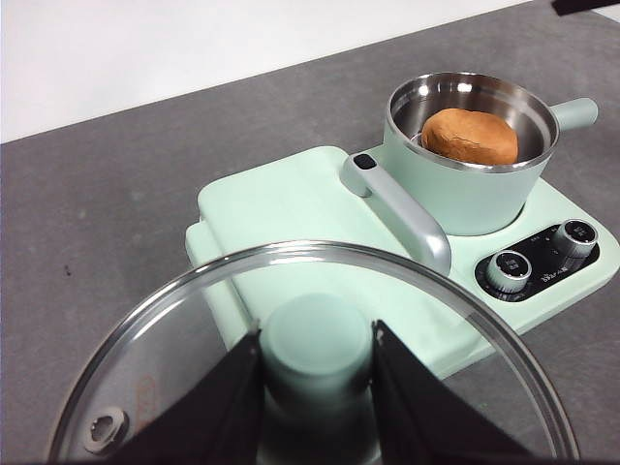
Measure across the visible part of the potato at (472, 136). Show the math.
Actual size ≈ 8.8 cm
Endpoints: (422, 129), (518, 144)
Size in the image = √((518 − 422)² + (144 − 129)²) = 97 px
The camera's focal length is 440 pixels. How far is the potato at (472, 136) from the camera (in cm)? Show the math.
Distance = focal length × actual size ÷ size in the image = 440 × 8.8 ÷ 97 = 39.9 cm
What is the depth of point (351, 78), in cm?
73.3
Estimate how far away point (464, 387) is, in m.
0.170
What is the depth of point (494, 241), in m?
0.424
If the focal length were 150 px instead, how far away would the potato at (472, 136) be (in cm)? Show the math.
Distance = focal length × actual size ÷ size in the image = 150 × 8.8 ÷ 97 = 13.6 cm
